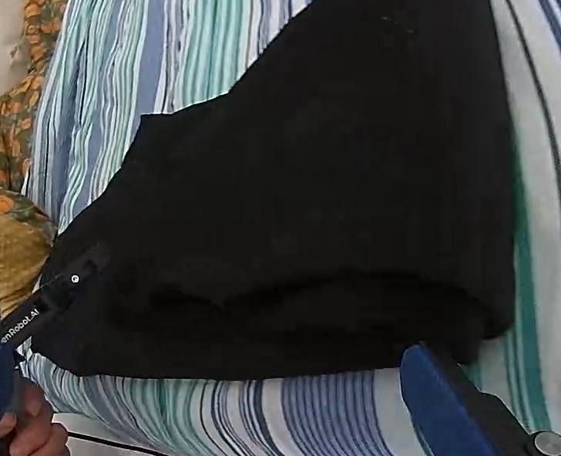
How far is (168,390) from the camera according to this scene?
288mm

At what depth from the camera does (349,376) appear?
0.173 metres

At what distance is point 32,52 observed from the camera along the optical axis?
1089 millimetres

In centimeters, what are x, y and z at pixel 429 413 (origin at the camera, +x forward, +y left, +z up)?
(10.4, -3.7, -4.4)

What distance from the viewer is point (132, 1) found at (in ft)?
2.301

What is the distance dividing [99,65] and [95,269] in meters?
0.639

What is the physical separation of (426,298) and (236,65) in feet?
0.892

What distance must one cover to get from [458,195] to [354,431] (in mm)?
94

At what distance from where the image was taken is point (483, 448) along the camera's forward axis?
0.077m

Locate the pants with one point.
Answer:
(352,178)

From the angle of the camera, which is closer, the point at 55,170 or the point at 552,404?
the point at 552,404

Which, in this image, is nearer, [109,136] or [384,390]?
[384,390]

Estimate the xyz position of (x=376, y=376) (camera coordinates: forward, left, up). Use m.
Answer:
(0.164, -0.036, -0.053)

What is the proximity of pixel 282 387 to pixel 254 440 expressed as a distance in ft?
0.130

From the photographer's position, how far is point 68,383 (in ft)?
1.537

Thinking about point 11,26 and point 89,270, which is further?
point 11,26

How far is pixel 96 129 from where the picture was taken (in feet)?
2.291

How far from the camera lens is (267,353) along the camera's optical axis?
209mm
